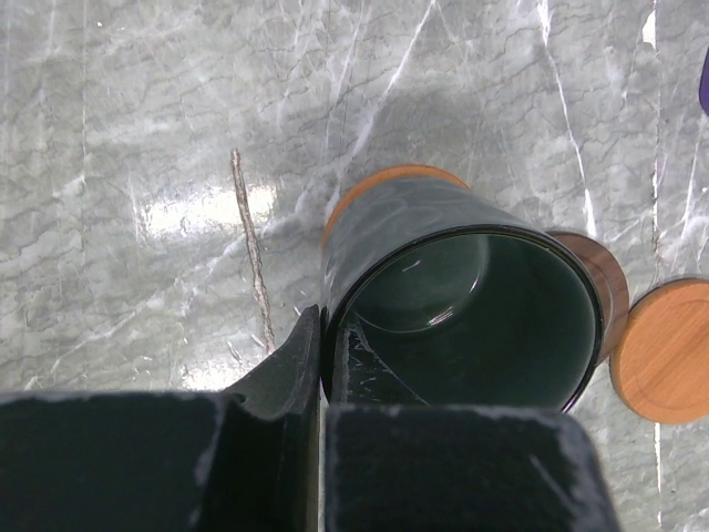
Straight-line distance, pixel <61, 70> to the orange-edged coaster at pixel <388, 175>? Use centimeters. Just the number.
15.7
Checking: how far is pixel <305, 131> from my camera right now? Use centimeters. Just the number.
21.2
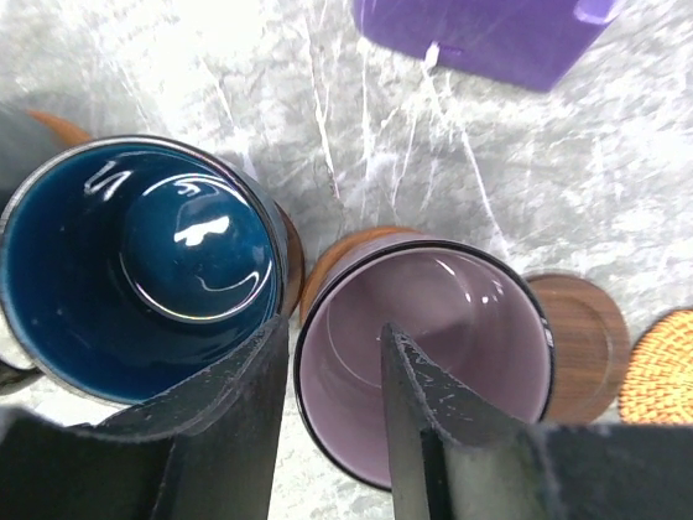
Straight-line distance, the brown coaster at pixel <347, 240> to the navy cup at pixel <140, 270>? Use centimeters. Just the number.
9.9
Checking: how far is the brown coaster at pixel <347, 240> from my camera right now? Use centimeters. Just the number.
24.5
